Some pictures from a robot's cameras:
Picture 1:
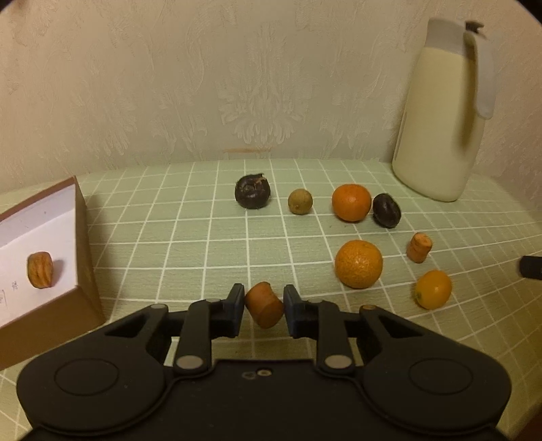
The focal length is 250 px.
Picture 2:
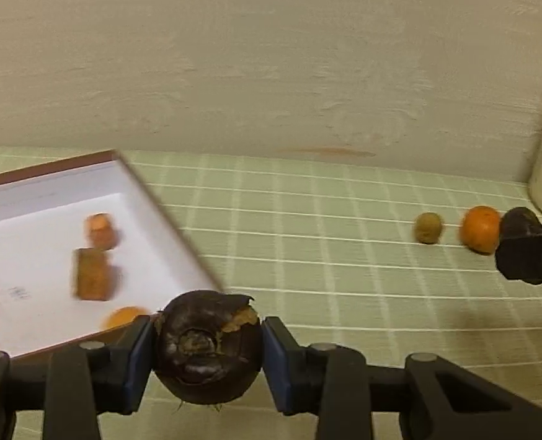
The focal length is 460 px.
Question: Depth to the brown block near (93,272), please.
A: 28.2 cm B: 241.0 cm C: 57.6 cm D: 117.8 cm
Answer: A

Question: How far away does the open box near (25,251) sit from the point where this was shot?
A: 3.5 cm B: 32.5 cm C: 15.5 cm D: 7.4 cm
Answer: B

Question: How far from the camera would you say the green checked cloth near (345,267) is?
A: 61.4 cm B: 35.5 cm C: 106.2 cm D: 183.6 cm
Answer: B

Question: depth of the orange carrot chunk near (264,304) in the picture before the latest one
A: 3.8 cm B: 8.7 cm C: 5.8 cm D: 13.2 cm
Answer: D

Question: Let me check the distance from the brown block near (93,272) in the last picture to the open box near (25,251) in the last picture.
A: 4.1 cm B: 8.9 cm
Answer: B

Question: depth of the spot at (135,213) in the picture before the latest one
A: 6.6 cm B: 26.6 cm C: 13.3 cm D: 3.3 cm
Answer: B

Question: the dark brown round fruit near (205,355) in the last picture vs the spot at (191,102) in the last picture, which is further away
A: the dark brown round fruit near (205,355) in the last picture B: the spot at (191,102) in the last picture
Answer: B

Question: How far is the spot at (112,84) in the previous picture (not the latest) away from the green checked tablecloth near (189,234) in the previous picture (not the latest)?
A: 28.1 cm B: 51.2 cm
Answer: A

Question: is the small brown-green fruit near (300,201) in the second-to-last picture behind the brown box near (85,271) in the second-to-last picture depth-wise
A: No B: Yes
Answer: B

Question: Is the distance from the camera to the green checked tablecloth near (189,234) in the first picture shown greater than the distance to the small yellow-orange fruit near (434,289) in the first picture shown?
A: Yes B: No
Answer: A

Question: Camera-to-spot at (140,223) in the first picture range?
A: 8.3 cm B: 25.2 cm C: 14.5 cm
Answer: B

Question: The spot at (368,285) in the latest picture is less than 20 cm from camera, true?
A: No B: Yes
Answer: A

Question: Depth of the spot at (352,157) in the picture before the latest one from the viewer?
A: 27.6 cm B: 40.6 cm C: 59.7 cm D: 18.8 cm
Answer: B

